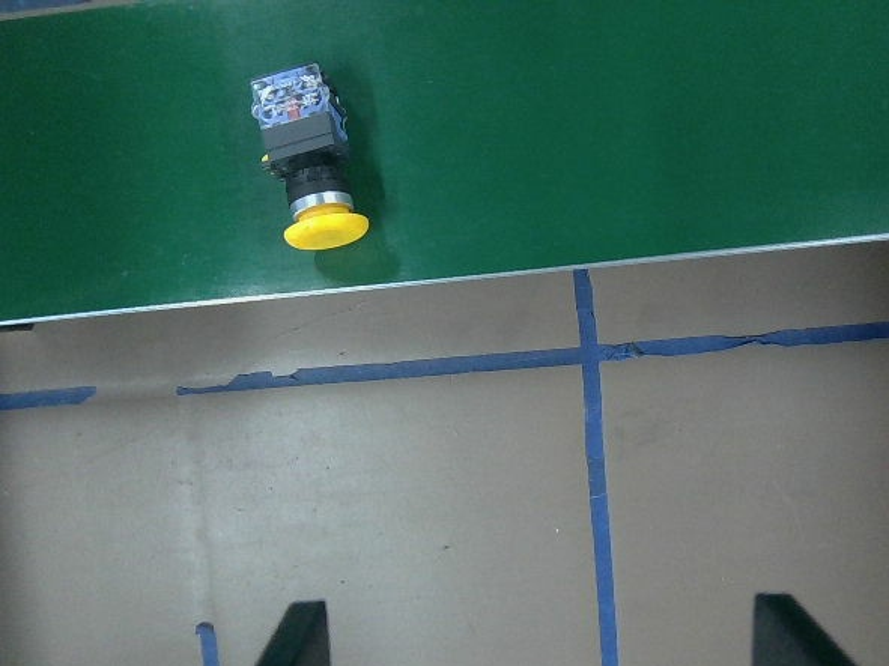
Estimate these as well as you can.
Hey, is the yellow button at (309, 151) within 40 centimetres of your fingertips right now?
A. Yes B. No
A. Yes
